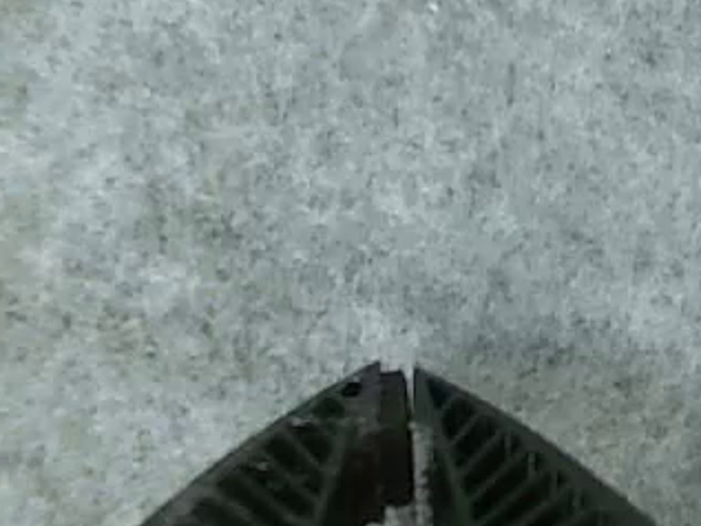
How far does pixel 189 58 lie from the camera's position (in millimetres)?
137

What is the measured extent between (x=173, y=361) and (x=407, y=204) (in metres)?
0.037

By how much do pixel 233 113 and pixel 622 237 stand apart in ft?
0.184

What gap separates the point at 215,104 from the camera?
137 mm

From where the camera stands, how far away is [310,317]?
0.449 feet

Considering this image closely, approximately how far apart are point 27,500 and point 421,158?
0.223 feet

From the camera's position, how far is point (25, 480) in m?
0.136

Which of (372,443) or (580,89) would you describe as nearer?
(372,443)

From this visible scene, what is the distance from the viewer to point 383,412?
0.391ft

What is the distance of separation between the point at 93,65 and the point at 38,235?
0.92 inches

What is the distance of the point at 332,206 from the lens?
5.40 inches

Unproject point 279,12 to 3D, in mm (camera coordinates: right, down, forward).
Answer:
(-9, -34, 137)

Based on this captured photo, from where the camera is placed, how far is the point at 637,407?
13.7cm

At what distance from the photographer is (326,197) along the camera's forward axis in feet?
0.450

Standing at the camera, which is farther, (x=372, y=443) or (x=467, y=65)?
(x=467, y=65)

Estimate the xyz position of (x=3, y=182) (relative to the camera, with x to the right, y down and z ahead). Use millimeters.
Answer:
(-44, -10, 137)

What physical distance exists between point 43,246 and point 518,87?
66 millimetres

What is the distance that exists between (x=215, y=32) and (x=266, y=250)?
0.098 ft

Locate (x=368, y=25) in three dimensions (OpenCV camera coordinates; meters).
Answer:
(0.002, -0.032, 0.137)

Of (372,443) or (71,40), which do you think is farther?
(71,40)

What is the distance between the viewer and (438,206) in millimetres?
137
